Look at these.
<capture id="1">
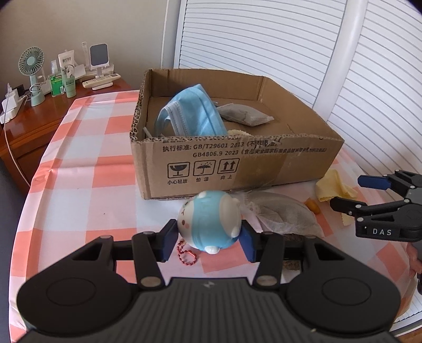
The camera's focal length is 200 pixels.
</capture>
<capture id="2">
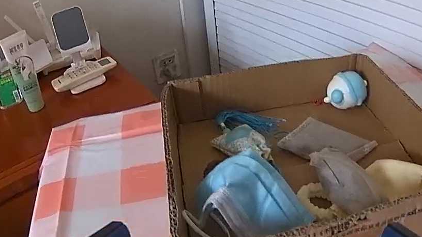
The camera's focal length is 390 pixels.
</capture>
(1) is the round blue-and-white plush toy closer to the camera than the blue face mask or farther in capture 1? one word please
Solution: closer
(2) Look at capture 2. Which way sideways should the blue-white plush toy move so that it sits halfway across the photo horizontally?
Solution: left
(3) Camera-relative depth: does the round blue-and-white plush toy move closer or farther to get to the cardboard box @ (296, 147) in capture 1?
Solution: farther
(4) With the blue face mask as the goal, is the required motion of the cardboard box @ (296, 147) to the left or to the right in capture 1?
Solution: left
